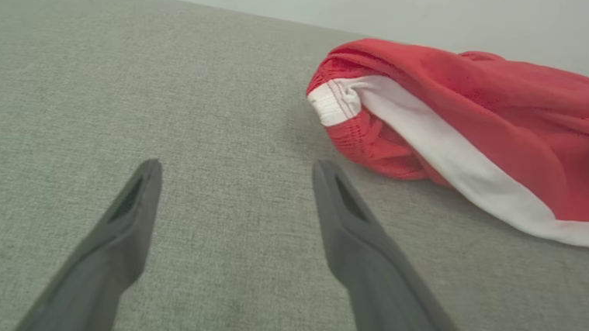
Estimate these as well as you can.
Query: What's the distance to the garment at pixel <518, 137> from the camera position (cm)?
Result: 22.5 cm
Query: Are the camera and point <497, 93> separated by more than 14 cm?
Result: yes
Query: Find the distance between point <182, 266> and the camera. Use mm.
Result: 170 mm
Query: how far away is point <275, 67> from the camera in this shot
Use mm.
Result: 313 mm
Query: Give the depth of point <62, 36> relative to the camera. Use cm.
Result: 28.3 cm
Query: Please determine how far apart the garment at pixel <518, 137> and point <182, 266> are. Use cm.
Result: 19.3 cm
